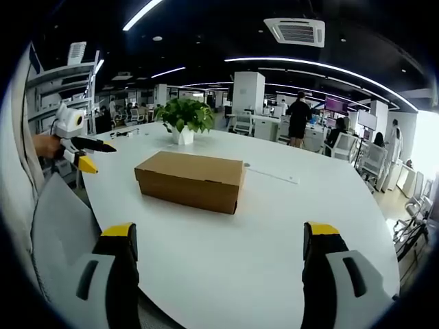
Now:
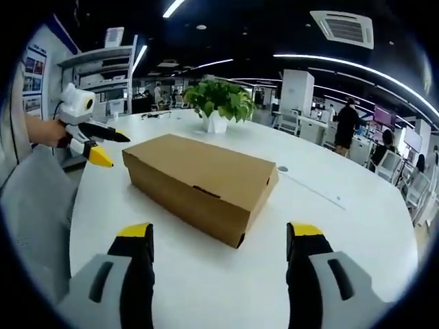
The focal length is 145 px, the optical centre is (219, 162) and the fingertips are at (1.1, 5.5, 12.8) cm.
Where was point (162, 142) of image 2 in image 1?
[161, 158]
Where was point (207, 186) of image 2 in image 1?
[211, 179]
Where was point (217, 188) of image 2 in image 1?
[217, 179]
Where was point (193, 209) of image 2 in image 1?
[201, 195]
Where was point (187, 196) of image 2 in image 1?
[196, 189]
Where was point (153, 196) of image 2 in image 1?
[166, 197]
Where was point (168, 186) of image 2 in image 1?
[181, 186]
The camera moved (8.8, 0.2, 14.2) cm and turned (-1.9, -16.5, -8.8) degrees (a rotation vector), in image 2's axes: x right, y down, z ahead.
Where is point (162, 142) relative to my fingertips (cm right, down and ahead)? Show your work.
Match in image 1: (161, 158)
Lens distortion: small
With the camera's turn undone = (161, 158) rotated by (1.9, 16.5, 8.8) degrees = (207, 148)
Shift in x = 207 - 162 = 45 px
Pixels from centre = 207 - 219 = -12 px
Depth = (focal length * move right - pixels from centre * move ahead) / shift = (145 * 8.8 - (-12) * 14.2) / 45 = (1276 - (-170.4)) / 45 = 1446.4 / 45 = 32.1 cm
Right of the camera: about -13.6 cm
Down from the camera: about -4.5 cm
Offset = (right, down, depth) - fingertips = (-13.6, -4.5, 32.1) - (1.1, 5.5, 12.8) = (-14.7, -10.0, 19.3) cm
Is that point where the fingertips would close? no
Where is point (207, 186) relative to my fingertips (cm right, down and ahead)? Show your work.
Match in image 1: (211, 179)
Lens distortion: small
With the camera's turn undone = (211, 179) rotated by (1.9, 16.5, 8.8) degrees = (251, 176)
Shift in x = 251 - 207 = 44 px
Pixels from centre = 251 - 219 = 32 px
Depth = (focal length * move right - pixels from centre * move ahead) / shift = (145 * 8.8 - 32 * 14.2) / 44 = (1276 - 454.4) / 44 = 821.6 / 44 = 18.7 cm
Right of the camera = (x - centre x) * depth / focal length = (207 - 219) * 18.7 / 145 = -1.5 cm
Down from the camera = (y - centre y) * depth / focal length = (186 - 162) * 18.7 / 145 = 3.1 cm
Offset = (right, down, depth) - fingertips = (-1.5, 3.1, 18.7) - (1.1, 5.5, 12.8) = (-2.6, -2.4, 5.9) cm
Is that point where the fingertips would close? no
